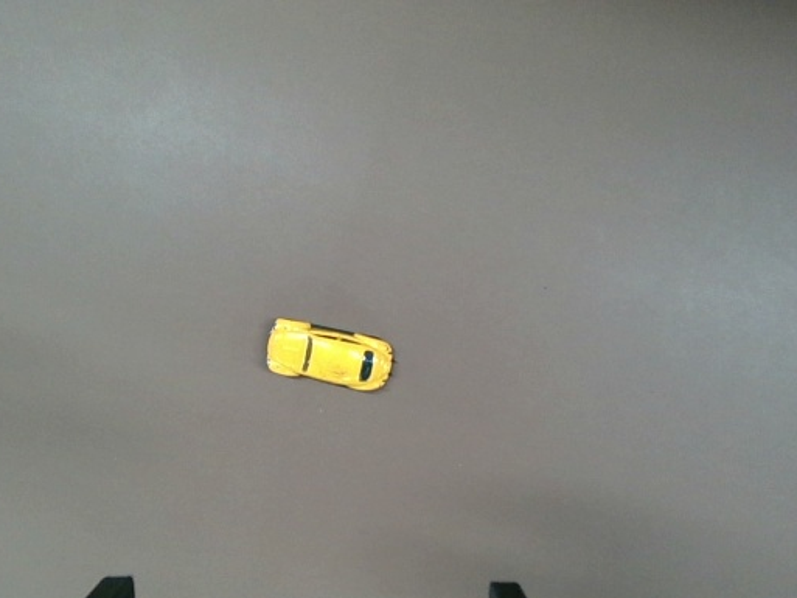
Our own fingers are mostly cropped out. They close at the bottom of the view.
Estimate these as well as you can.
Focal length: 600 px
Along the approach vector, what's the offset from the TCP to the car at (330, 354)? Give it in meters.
0.335
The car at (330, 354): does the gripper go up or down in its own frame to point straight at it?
up
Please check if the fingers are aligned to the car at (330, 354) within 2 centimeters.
nope
